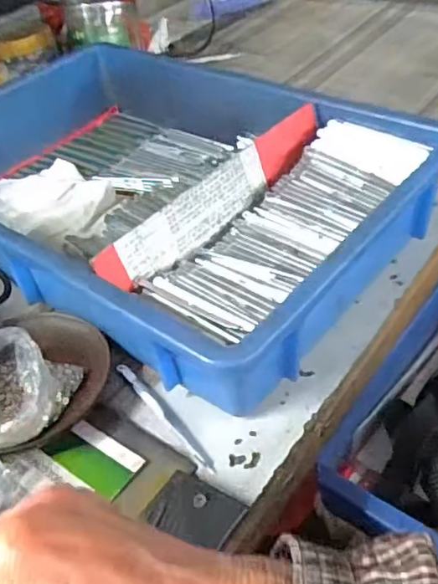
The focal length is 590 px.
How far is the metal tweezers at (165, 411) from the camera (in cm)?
37.8
